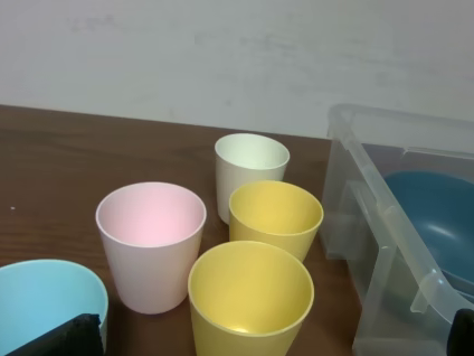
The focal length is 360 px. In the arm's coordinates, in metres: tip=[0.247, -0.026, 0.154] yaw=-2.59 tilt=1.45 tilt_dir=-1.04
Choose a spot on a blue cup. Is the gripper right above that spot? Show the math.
Blue cup: pixel (28, 296)
Going straight down, the gripper lands: below the picture
Offset right in the picture ≈ -0.122 m
Offset up in the picture ≈ 0.084 m
Picture right, in the arm's axes = (cos(yaw), sin(yaw)) = (cos(-2.59), sin(-2.59)) = (-0.852, -0.524)
Picture up, in the arm's axes = (-sin(yaw), cos(yaw)) = (0.524, -0.852)
Move = offset right × picture right + offset up × picture up = -0.122 × (-0.852, -0.524) + 0.084 × (0.524, -0.852) = (0.148, -0.008) m
New position = tip + move = (0.247, -0.026) + (0.148, -0.008) = (0.395, -0.034) m
Length of the move = √(0.148² + (-0.008)²) = 0.148 m
Lined up (within 0.02 m)? 0.148 ≥ 0.02, so no
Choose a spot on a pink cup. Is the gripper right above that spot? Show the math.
Pink cup: pixel (150, 214)
Going straight down, the gripper lands: below the picture
Offset right in the picture ≈ -0.078 m
Offset up in the picture ≈ 0.180 m
Picture right, in the arm's axes = (cos(yaw), sin(yaw)) = (cos(-2.59), sin(-2.59)) = (-0.852, -0.524)
Picture up, in the arm's axes = (-sin(yaw), cos(yaw)) = (0.524, -0.852)
Move = offset right × picture right + offset up × picture up = -0.078 × (-0.852, -0.524) + 0.180 × (0.524, -0.852) = (0.161, -0.112) m
New position = tip + move = (0.247, -0.026) + (0.161, -0.112) = (0.408, -0.138) m
Length of the move = √(0.161² + (-0.112)²) = 0.196 m
Lined up (within 0.02 m)? 0.196 ≥ 0.02, so no
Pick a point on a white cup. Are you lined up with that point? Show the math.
White cup: pixel (252, 156)
Going straight down, the gripper lands: below the picture
Offset right in the picture ≈ -0.002 m
Offset up in the picture ≈ 0.293 m
Picture right, in the arm's axes = (cos(yaw), sin(yaw)) = (cos(-2.59), sin(-2.59)) = (-0.852, -0.524)
Picture up, in the arm's axes = (-sin(yaw), cos(yaw)) = (0.524, -0.852)
Move = offset right × picture right + offset up × picture up = -0.002 × (-0.852, -0.524) + 0.293 × (0.524, -0.852) = (0.155, -0.249) m
New position = tip + move = (0.247, -0.026) + (0.155, -0.249) = (0.402, -0.275) m
Length of the move = √(0.155² + (-0.249)²) = 0.293 m
Lined up (within 0.02 m)? 0.293 ≥ 0.02, so no
